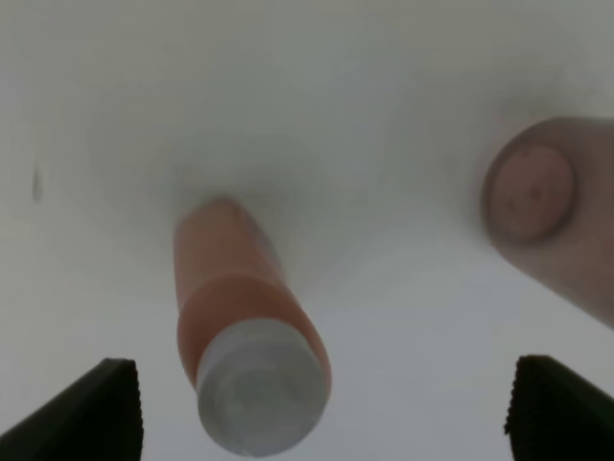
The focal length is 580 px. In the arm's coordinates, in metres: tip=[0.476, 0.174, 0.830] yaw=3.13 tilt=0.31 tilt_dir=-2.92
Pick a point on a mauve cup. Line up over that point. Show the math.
Mauve cup: pixel (537, 203)
Where the gripper would land: (329, 375)
Error right in the picture ≈ 0.100 m
Error up in the picture ≈ 0.011 m
Picture right, in the arm's axes = (cos(yaw), sin(yaw)) = (cos(3.13), sin(3.13)) = (-1.000, 0.012)
Picture up, in the arm's axes = (-sin(yaw), cos(yaw)) = (-0.012, -1.000)
Move = error right × picture right + error up × picture up = 0.100 × (-1.000, 0.012) + 0.011 × (-0.012, -1.000) = (-0.100, -0.010) m
New position = tip + move = (0.476, 0.174) + (-0.100, -0.010) = (0.376, 0.164) m
Distance to move = √((-0.100)² + (-0.010)²) = 0.100 m
Lined up before the move (within 0.02 m)? 0.100 ≥ 0.02, so no
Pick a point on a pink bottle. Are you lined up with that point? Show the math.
Pink bottle: pixel (231, 288)
Where the gripper would land: (329, 375)
Error right in the picture ≈ -0.016 m
Error up in the picture ≈ 0.012 m
Picture right, in the arm's axes = (cos(yaw), sin(yaw)) = (cos(3.13), sin(3.13)) = (-1.000, 0.012)
Picture up, in the arm's axes = (-sin(yaw), cos(yaw)) = (-0.012, -1.000)
Move = error right × picture right + error up × picture up = -0.016 × (-1.000, 0.012) + 0.012 × (-0.012, -1.000) = (0.016, -0.012) m
New position = tip + move = (0.476, 0.174) + (0.016, -0.012) = (0.492, 0.162) m
Distance to move = √(0.016² + (-0.012)²) = 0.02000 m
Lined up (within 0.02 m)? 0.02000 ≥ 0.02, so no
